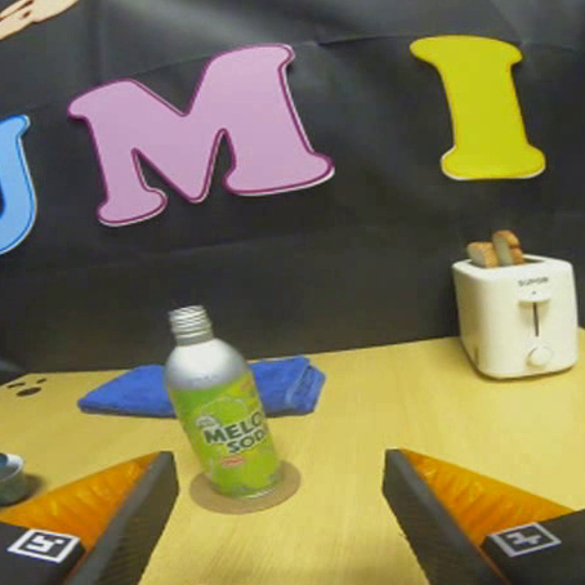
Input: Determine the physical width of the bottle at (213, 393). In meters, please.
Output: 0.064 meters or so.
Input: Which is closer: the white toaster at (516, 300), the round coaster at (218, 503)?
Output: The round coaster, by the look of it.
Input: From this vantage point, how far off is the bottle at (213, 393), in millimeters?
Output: The bottle at (213, 393) sits about 304 millimeters away.
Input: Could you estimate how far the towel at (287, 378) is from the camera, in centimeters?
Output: Roughly 55.9 centimeters from the viewpoint.
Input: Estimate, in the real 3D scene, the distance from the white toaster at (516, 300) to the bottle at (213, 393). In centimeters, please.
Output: About 38.0 centimeters.
